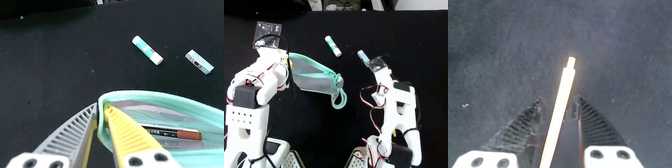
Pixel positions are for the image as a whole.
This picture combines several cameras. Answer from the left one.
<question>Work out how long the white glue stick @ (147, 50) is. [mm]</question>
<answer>Approximately 69 mm</answer>
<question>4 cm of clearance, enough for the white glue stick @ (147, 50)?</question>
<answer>Yes</answer>
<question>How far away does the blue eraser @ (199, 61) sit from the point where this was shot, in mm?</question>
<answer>Approximately 290 mm</answer>
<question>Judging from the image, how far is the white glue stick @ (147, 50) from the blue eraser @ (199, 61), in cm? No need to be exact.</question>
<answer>Approximately 9 cm</answer>
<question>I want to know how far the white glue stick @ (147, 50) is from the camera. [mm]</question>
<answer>Approximately 296 mm</answer>
